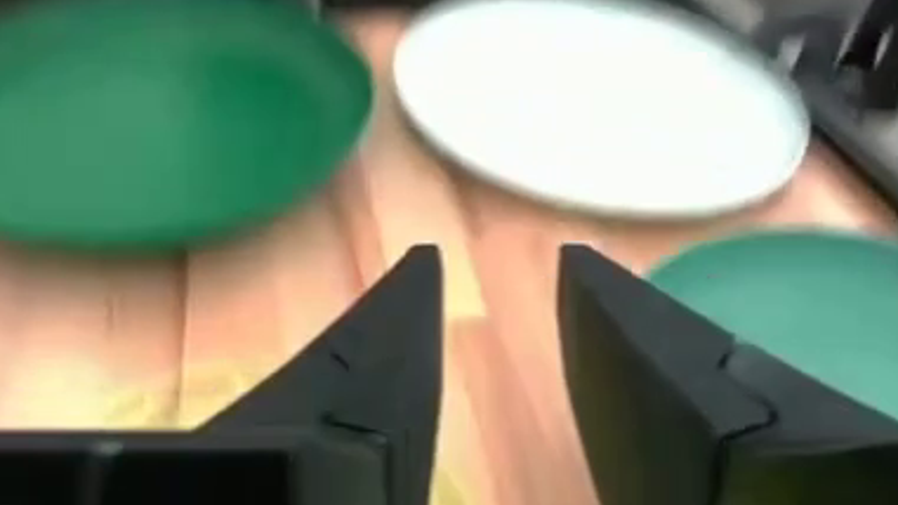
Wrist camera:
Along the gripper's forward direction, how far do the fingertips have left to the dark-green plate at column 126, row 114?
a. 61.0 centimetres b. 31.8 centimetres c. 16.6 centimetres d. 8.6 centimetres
b
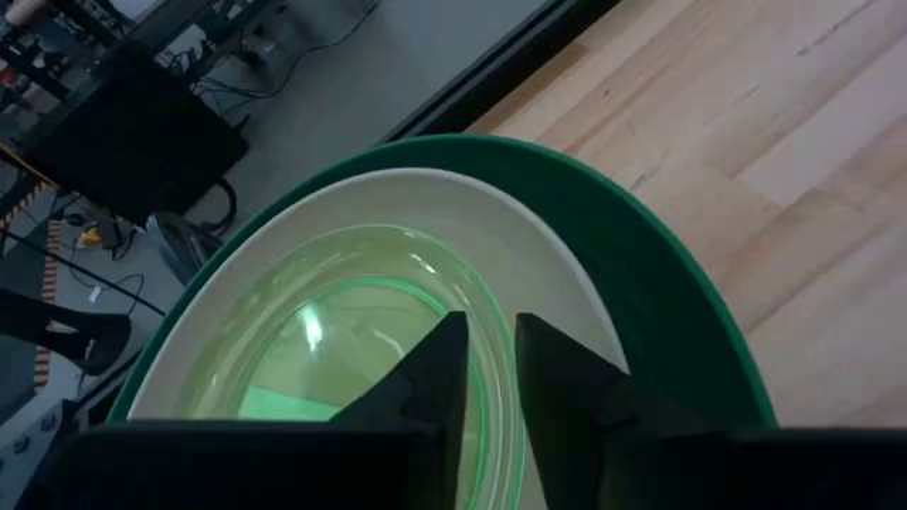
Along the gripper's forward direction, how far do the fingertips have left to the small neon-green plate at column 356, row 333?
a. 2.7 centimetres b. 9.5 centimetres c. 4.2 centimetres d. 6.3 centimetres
d
